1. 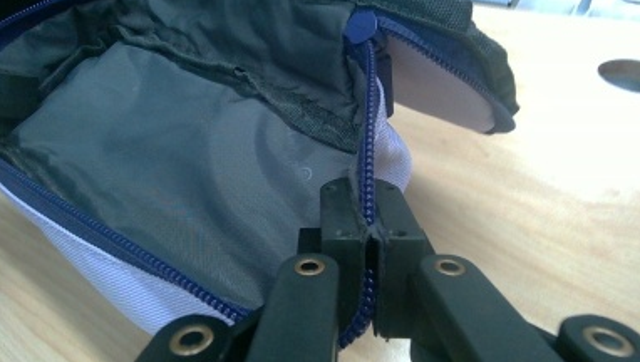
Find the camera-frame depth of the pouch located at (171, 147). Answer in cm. Close to 17.0 centimetres.
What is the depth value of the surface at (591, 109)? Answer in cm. It's about 25.6 centimetres away.
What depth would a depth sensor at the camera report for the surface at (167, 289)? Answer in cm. Looks like 9.8 centimetres.
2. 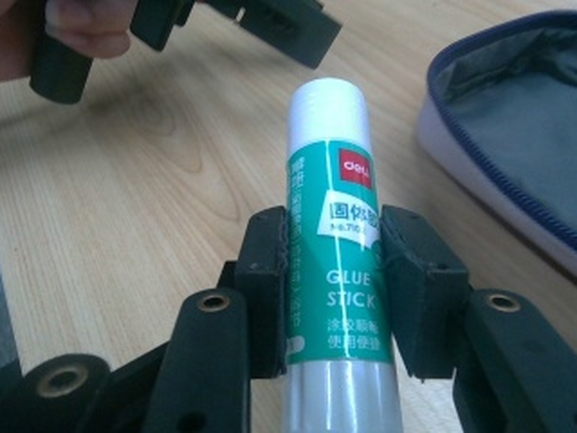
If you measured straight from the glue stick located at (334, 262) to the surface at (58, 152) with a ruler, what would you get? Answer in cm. It's about 20.1 centimetres.
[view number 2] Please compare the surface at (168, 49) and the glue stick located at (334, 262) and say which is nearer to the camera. I'd say the glue stick located at (334, 262).
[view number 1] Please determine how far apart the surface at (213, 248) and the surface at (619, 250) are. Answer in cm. About 20.1 centimetres apart.
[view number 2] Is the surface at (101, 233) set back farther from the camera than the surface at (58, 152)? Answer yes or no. no
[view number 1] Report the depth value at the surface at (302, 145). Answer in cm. 16.3 centimetres or so.
